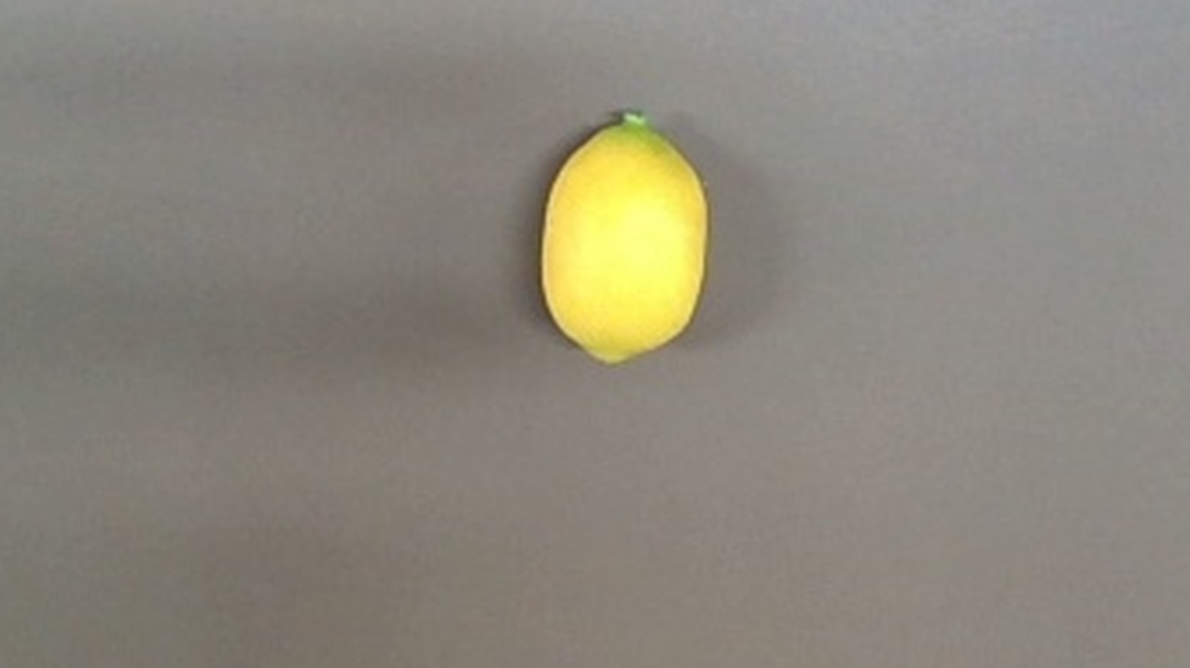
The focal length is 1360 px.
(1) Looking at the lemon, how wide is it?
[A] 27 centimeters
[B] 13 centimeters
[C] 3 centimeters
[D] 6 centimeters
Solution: D
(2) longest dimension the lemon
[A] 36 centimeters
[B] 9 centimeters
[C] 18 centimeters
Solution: B
